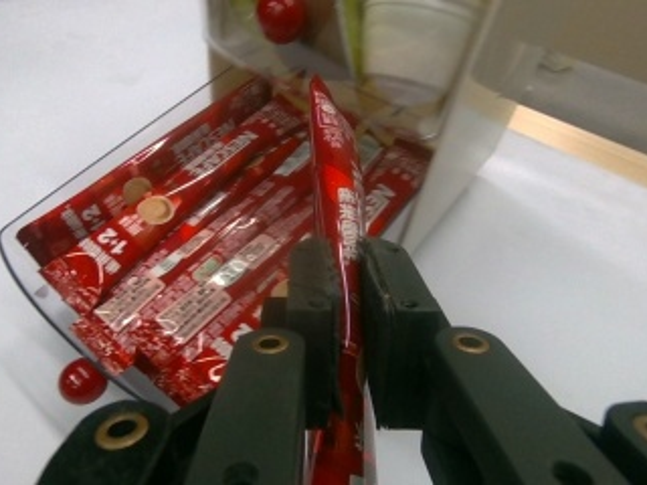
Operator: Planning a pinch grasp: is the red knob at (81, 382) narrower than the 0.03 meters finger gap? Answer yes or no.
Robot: Yes
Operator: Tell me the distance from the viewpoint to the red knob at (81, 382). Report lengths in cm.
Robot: 15.8 centimeters
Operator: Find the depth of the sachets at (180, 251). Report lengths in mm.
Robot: 180 millimeters
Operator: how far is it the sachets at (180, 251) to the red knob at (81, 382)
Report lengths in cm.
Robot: 6.0 centimeters
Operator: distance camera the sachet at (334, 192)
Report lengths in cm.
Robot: 12.2 centimeters
